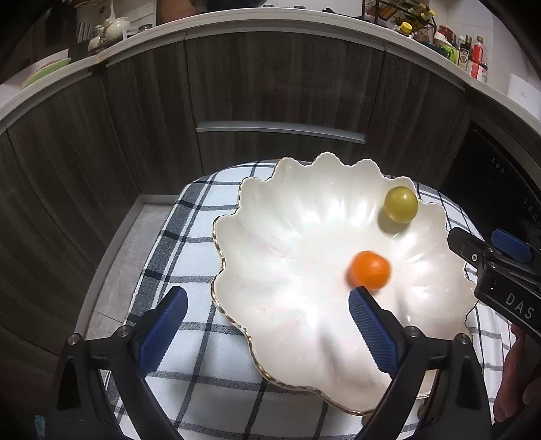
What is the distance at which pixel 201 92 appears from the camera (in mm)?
525

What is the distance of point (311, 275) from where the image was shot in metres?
0.213

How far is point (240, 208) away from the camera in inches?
7.82

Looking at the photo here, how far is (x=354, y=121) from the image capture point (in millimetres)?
560

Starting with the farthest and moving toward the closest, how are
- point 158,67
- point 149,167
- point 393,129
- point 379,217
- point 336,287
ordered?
point 149,167 → point 393,129 → point 158,67 → point 379,217 → point 336,287

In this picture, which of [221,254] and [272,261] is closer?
[221,254]

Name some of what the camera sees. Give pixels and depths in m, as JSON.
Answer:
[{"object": "black-and-white checked cloth", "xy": [189, 244], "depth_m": 0.235}, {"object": "small orange fruit", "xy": [369, 269], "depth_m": 0.179}, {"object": "yellow-green fruit", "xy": [401, 204], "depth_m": 0.206}]

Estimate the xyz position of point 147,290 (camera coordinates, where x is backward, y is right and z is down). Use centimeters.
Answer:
(-18.9, -12.9, 6.4)

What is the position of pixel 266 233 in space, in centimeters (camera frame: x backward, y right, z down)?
(-22.3, -0.1, 0.2)

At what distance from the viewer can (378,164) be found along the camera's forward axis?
665mm

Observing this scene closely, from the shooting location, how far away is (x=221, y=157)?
721 millimetres

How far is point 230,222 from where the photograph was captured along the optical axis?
18.4 cm

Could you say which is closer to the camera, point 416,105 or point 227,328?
point 227,328

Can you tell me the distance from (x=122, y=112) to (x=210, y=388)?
2.890 ft

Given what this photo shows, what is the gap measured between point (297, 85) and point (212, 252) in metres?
0.547

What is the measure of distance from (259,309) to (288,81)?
0.602 meters

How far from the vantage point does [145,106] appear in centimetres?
54.8

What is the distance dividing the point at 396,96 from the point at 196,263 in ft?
2.315
